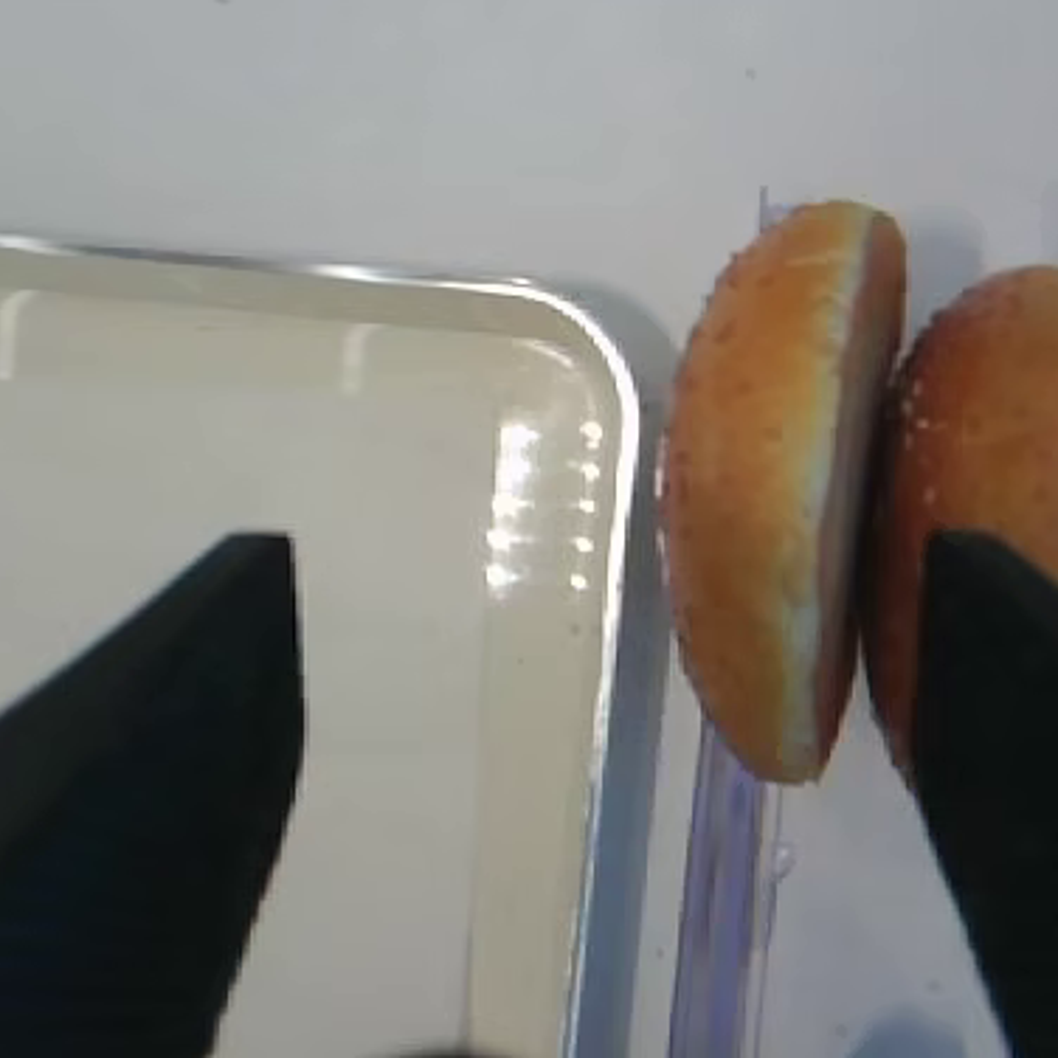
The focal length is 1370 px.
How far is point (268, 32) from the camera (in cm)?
32.0
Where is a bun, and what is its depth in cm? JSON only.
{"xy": [786, 367], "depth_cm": 18.7}
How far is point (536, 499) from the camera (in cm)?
29.9
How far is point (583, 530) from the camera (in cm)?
29.6
